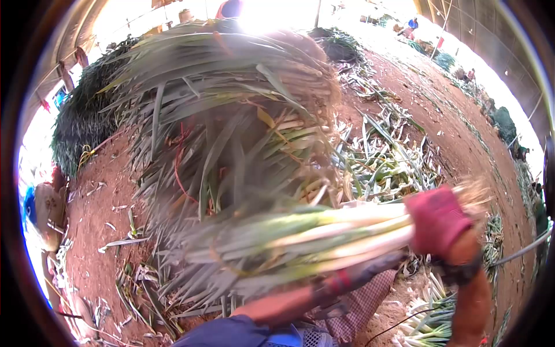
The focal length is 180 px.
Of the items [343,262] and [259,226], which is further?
[259,226]

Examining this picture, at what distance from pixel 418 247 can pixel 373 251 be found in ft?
0.30

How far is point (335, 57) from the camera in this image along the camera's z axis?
6.029ft

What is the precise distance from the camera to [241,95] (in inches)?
23.19

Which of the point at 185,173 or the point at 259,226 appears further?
the point at 185,173

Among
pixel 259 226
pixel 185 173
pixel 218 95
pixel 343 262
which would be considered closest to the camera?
pixel 343 262

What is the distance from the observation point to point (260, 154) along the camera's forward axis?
0.57 m

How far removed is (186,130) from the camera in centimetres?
50.8

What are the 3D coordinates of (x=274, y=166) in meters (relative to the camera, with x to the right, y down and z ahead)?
(-0.051, -0.033, 0.609)

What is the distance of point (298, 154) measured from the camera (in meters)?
0.66

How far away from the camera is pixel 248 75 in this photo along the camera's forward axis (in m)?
0.47

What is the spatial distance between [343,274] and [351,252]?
45 millimetres

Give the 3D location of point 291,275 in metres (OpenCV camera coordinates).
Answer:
(0.004, 0.209, 0.331)

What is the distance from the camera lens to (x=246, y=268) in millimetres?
384

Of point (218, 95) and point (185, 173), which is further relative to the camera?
point (218, 95)

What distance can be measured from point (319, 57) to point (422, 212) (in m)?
0.78

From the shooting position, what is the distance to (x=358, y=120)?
1.33 metres

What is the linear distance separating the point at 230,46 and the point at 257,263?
1.977 feet

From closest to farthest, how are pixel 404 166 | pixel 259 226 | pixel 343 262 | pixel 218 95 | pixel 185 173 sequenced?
1. pixel 343 262
2. pixel 259 226
3. pixel 185 173
4. pixel 218 95
5. pixel 404 166

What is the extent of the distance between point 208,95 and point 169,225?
51.0cm

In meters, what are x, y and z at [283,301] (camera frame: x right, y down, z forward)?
(-0.012, 0.243, 0.280)

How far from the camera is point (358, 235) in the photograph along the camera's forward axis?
0.28 meters

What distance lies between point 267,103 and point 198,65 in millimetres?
284
